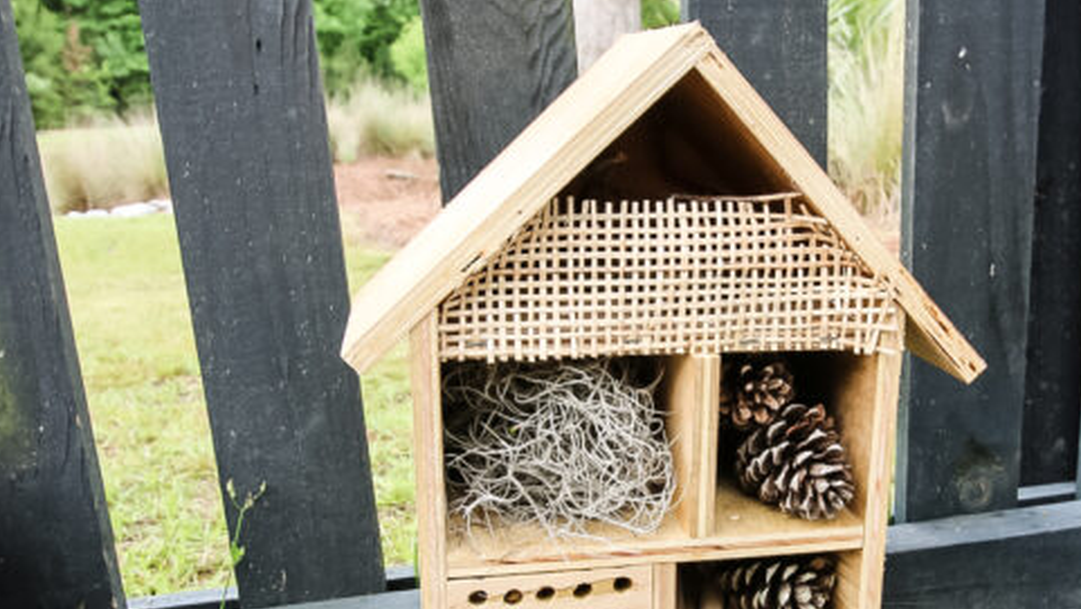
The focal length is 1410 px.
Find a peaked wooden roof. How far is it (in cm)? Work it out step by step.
Pixel: (574, 153)
Edge pixels: (367, 284), (832, 183)
Size in the image = sqrt((832 - 367)^2 + (284 - 183)^2) = 476 px
True size ≈ 16.3 cm
Distance = focal length * true size / size in the image = 1410 * 16.3 / 476 = 48.3 cm
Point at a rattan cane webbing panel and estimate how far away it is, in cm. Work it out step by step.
Pixel: (670, 284)
Edge pixels: (446, 302), (877, 279)
Size in the image = sqrt((877 - 446)^2 + (302 - 279)^2) = 432 px
True size ≈ 15.6 cm
Distance = focal length * true size / size in the image = 1410 * 15.6 / 432 = 50.9 cm
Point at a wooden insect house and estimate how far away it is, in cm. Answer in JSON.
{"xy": [648, 439], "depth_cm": 55.4}
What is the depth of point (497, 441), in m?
0.552
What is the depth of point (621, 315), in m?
0.507
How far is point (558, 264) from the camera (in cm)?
50.1
